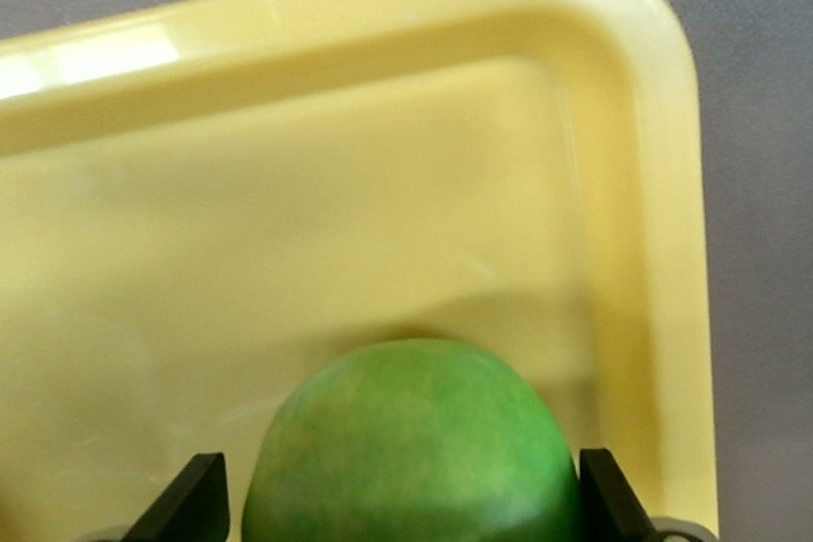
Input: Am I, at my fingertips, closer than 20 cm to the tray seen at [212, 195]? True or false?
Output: True.
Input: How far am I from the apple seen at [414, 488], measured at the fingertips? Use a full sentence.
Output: From the end effector fingertips to the apple seen at [414, 488] it is 0.049 m.
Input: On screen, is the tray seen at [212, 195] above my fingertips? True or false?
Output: True.
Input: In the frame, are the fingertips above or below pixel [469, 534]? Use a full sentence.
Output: The fingertips appear above pixel [469, 534] in the frame.
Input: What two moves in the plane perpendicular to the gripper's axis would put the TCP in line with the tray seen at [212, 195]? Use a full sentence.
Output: The sideways and vertical offset from the gripper's axis to the tray seen at [212, 195] is 0.052 m to the left and 0.073 m up.
